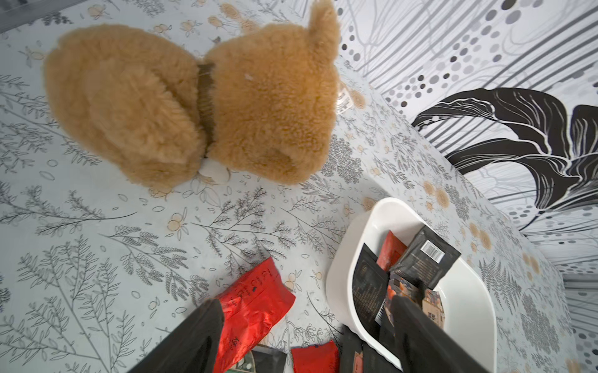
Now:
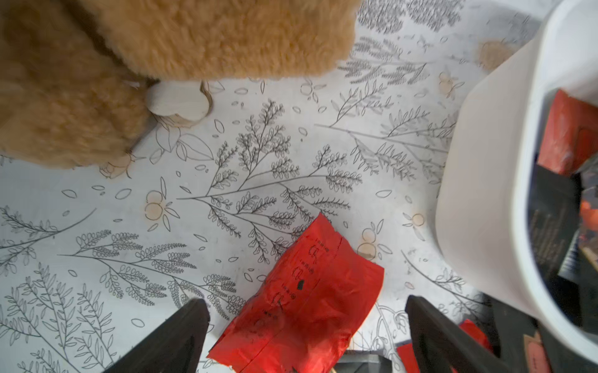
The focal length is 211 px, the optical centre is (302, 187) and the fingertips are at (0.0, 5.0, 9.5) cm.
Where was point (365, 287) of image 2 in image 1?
[283, 304]
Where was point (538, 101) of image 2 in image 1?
[374, 233]
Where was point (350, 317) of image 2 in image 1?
[272, 316]
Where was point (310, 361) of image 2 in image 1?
[247, 333]
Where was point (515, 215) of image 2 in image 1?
[348, 282]
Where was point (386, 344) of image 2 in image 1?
[286, 346]
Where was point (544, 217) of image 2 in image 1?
[373, 288]
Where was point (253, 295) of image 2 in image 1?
[217, 295]
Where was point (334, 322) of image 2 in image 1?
[264, 316]
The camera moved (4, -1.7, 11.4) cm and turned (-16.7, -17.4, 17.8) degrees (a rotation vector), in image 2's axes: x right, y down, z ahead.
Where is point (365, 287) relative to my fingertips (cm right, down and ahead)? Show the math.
Same point in image 1: (283, 304)
Lens distortion: small, but non-square pixels can throw off triangulation
Depth by eye ≈ 12.1 cm
Right of the camera ≈ 3.6 cm
Down from the camera ≈ 5.4 cm
From the fingertips = (right, down, depth) - fingertips = (3.6, 5.4, 12.1) - (0.0, 5.0, 9.5) = (3.6, 0.4, 2.6) cm
Between the fingers? no
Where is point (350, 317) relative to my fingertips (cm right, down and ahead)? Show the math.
Same point in image 1: (272, 316)
Lens distortion: small
With the camera's turn undone = (272, 316) rotated by (16.7, 17.4, -17.8) degrees = (364, 238)
Disparity in y = 238 - 317 = -79 px
Pixels from centre = 238 - 187 = 51 px
Depth = (focal length · move down - pixels from centre · move ahead) / disparity = (211 · (-1.7) - 51 · 11.4) / (-79) = (-358.7 - 581.4) / (-79) = -940.1 / (-79) = 11.9 cm
Right of the camera ≈ 2.7 cm
Down from the camera ≈ 6.9 cm
From the fingertips = (right, down, depth) - fingertips = (2.7, 6.9, 11.9) - (0.0, 5.0, 9.5) = (2.7, 1.9, 2.4) cm
Between the fingers? no
